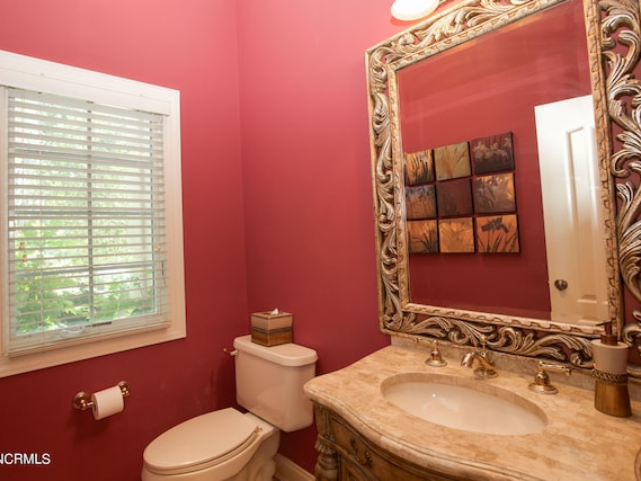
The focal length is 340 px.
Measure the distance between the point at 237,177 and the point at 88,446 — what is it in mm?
1493

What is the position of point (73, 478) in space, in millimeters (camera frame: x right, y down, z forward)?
(-1059, 1019, 1424)

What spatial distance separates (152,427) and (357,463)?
4.15 feet

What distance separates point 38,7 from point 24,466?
1910mm

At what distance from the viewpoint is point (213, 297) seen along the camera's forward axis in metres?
1.89

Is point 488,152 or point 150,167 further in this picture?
point 150,167

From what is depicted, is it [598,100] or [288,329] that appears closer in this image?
[598,100]

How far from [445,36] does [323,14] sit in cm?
67

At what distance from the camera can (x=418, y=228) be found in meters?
1.24

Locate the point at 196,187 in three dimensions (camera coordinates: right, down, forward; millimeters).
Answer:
(-686, -291, 1853)

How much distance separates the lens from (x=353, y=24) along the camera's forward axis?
4.68 feet

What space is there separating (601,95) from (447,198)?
0.46m

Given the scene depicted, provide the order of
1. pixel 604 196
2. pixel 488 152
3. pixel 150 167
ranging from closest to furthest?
pixel 604 196, pixel 488 152, pixel 150 167

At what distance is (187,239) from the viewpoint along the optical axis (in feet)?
5.93

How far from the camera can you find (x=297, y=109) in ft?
5.56

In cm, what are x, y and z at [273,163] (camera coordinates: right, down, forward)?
(-26, -42, 185)

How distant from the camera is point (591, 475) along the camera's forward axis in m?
0.57

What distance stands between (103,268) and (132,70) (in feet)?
3.22

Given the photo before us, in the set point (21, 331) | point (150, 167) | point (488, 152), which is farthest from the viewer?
point (150, 167)

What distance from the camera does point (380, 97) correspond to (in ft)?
4.32

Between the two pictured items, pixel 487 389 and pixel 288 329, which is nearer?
pixel 487 389

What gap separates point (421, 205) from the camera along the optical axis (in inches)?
48.4

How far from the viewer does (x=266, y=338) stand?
1.65 m
